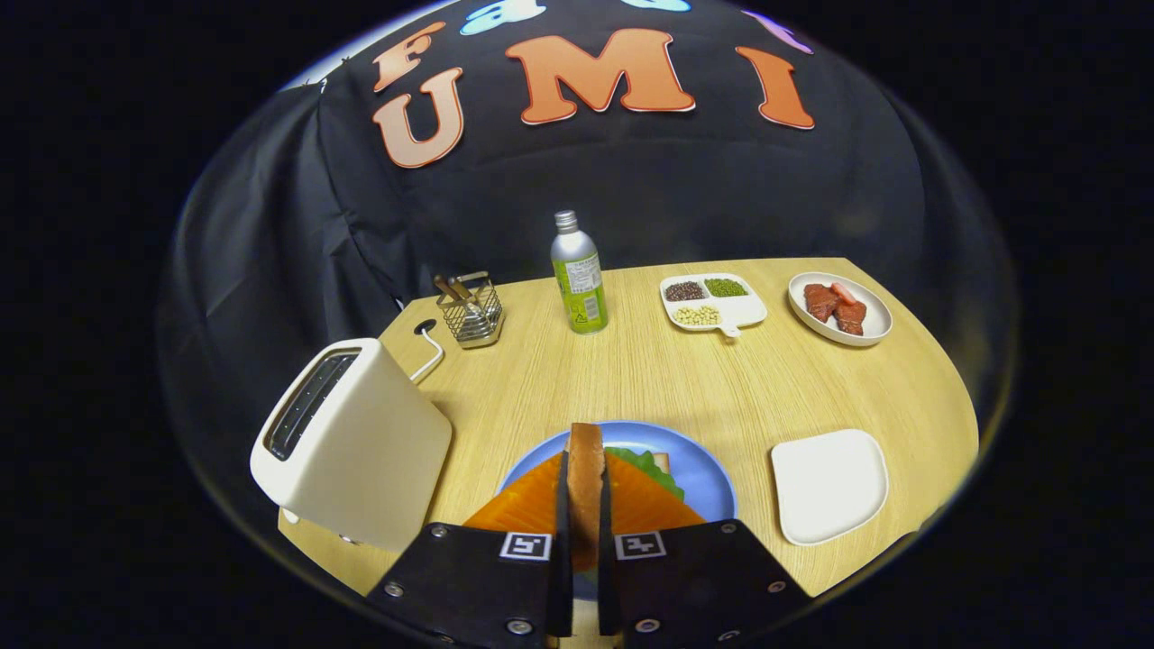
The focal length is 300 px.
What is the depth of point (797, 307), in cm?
37.2
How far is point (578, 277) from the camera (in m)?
0.39
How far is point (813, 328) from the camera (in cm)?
34.6
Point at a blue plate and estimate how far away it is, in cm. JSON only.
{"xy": [695, 467], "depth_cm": 23.5}
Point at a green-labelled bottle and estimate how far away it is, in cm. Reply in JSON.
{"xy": [574, 251], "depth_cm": 37.5}
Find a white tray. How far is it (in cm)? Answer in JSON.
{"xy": [743, 312], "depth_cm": 41.3}
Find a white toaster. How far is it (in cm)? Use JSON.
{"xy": [350, 447], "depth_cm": 15.7}
